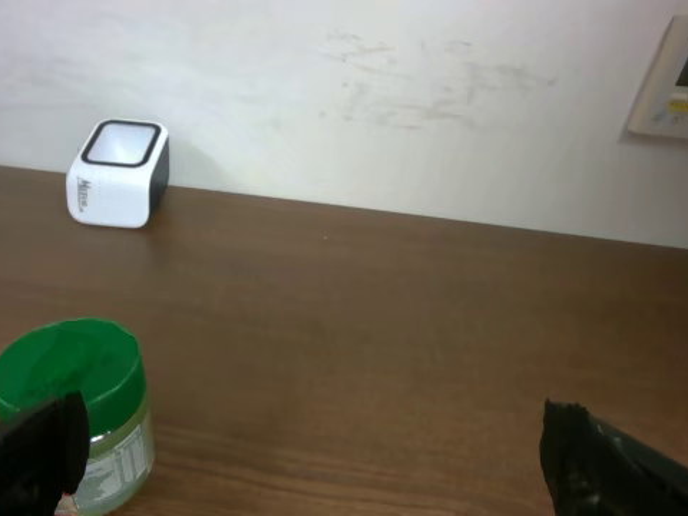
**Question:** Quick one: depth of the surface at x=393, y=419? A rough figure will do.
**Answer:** Approx. 0.32 metres

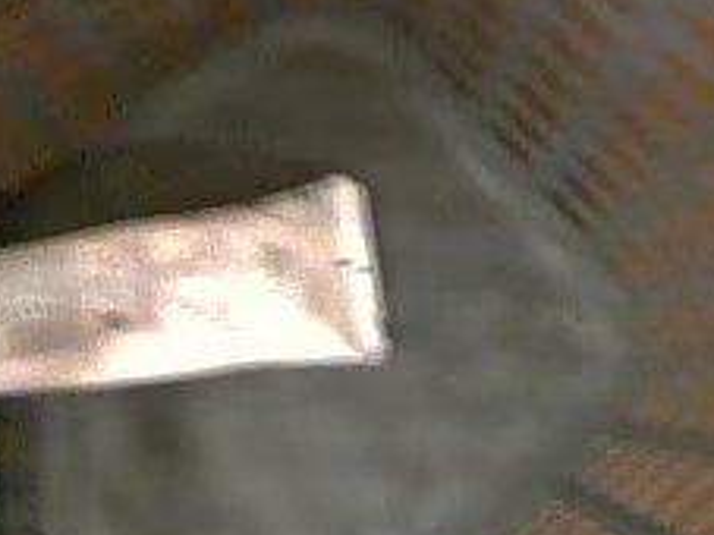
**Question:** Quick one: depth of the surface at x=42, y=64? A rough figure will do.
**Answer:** Approx. 0.36 metres

